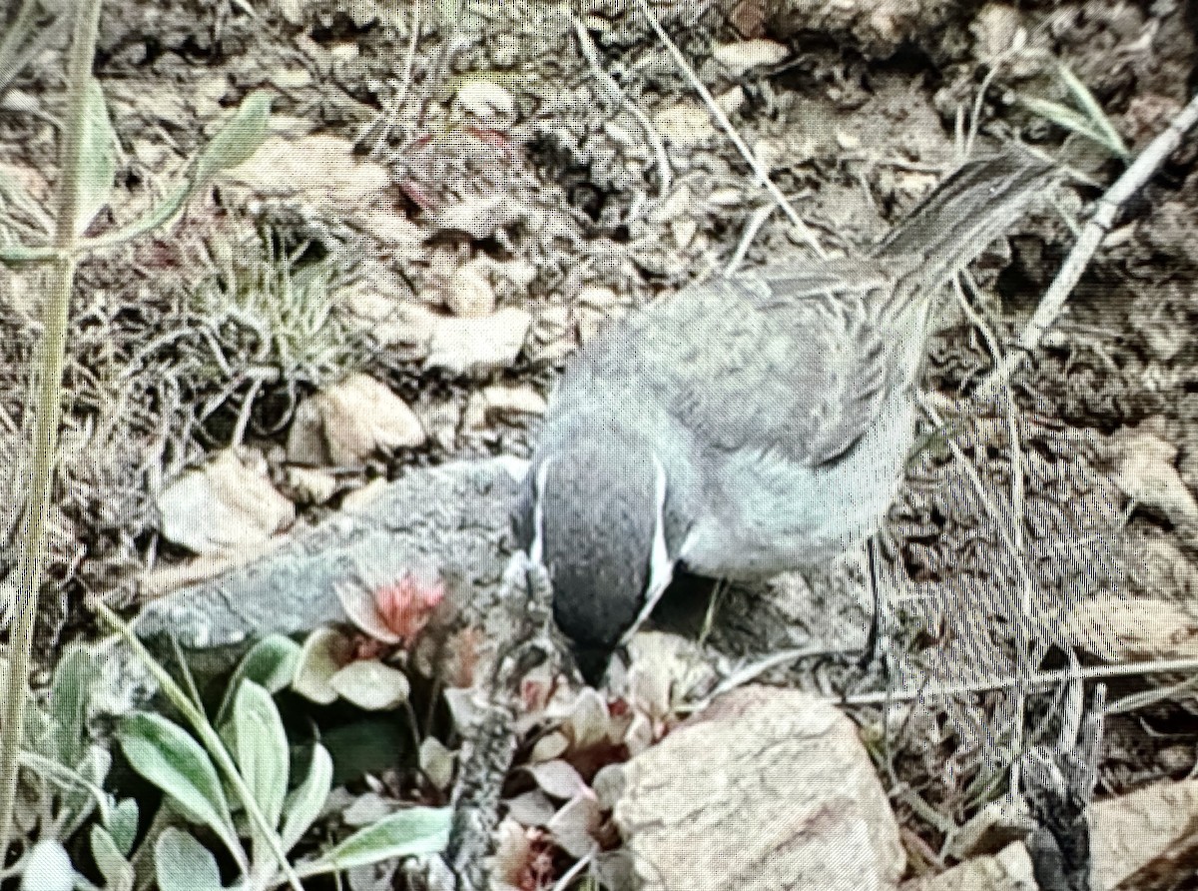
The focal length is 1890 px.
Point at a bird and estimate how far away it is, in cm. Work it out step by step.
Position in the image: (748, 415)
Opposite edges: (551, 578), (1054, 166)
Span in pixels = √((1054 − 551)² + (578 − 166)²) = 650 px
Physical span ≈ 13.3 cm
Distance = focal length × physical span / span in pixels = 1890 × 13.3 / 650 = 38.7 cm
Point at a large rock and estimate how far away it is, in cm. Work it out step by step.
Position in the image: (357, 551)
Opposite edges: (142, 634), (515, 494)
Span in pixels = √((515 − 142)² + (634 − 494)²) = 398 px
Physical span ≈ 8.0 cm
Distance = focal length × physical span / span in pixels = 1890 × 8.0 / 398 = 38.0 cm
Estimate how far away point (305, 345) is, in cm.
38.8
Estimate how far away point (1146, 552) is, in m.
0.367
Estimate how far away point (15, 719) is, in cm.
38.2
